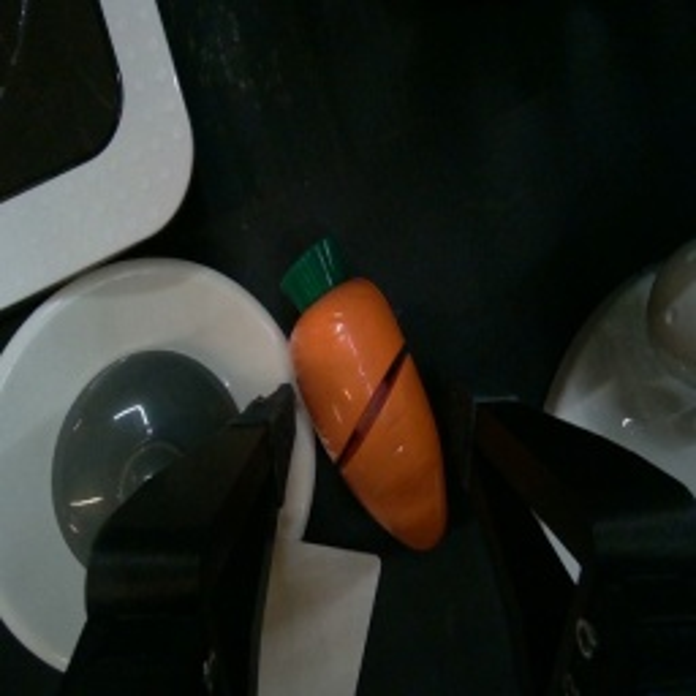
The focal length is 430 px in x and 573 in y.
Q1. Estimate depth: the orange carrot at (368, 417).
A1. 118 mm.

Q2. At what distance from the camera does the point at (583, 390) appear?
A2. 149 mm.

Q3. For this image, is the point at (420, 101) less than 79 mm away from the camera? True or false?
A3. False.

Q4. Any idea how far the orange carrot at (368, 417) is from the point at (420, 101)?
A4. 84 mm.

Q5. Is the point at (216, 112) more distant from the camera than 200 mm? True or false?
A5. False.

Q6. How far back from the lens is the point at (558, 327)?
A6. 152 mm.

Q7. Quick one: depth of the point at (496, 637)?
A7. 151 mm.

